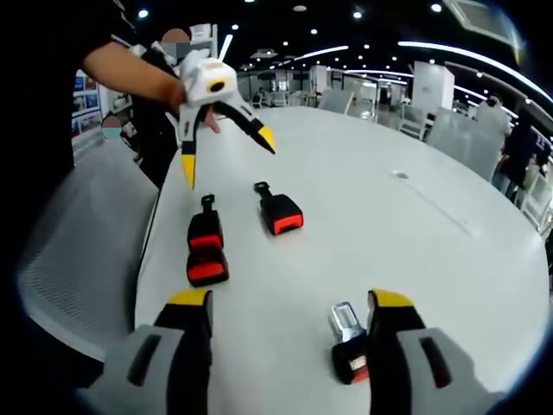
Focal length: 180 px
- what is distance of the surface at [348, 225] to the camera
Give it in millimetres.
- approximately 278 millimetres
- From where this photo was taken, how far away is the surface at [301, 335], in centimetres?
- approximately 15.3 centimetres
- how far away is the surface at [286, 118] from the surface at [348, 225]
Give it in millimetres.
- approximately 993 millimetres
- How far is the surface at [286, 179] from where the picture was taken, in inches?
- approximately 15.8 inches
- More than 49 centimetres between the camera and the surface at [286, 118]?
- yep
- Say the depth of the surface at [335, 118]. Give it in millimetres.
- approximately 1044 millimetres
